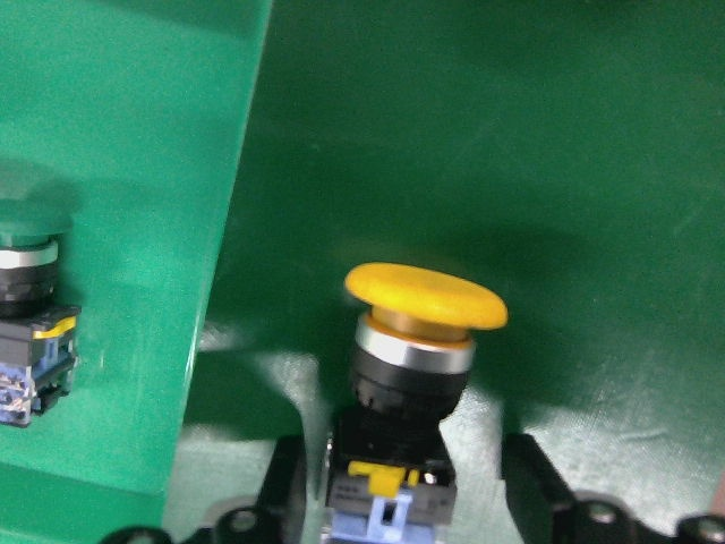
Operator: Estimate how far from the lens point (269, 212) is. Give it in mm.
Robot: About 136 mm.
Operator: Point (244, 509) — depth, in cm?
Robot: It's about 11.1 cm away.
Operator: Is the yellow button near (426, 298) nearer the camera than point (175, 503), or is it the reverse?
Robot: Closer: the yellow button near (426, 298)
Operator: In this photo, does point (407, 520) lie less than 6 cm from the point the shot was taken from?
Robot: no
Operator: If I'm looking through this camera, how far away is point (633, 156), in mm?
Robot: It's 132 mm away.
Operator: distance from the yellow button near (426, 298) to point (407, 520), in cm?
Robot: I'd say 6.0 cm.
